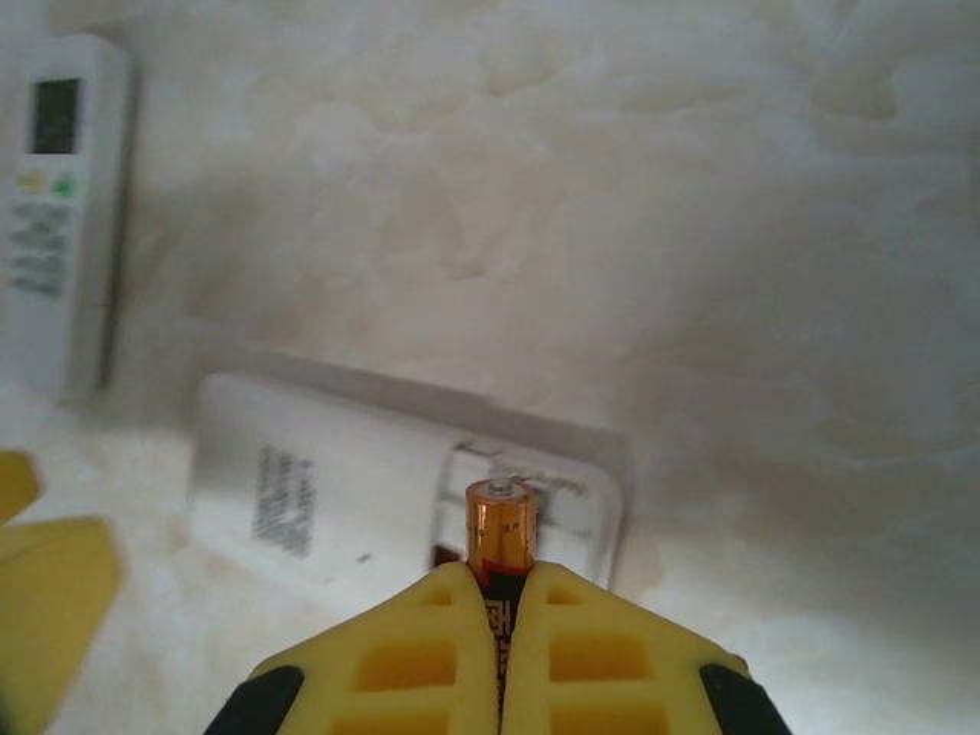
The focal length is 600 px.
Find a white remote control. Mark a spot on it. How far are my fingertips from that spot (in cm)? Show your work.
Where the fingertips would meet: pixel (494, 601), depth ≈ 9.3 cm
White remote control: pixel (72, 144), depth ≈ 21.4 cm
Forward = object depth - fingertip depth = 21.4 - 9.3 = 12.1 cm
Right of the fingertips ≈ -15.1 cm
Down from the fingertips ≈ -11.8 cm
Straight-line distance = √(forward² + right² + down²) = √(12.1² + (-15.1)² + (-11.8)²) = 22.7 cm
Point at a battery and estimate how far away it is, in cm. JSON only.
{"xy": [501, 504], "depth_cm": 9.0}
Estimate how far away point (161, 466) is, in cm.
21.3
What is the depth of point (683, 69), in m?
0.123
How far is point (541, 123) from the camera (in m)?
0.140
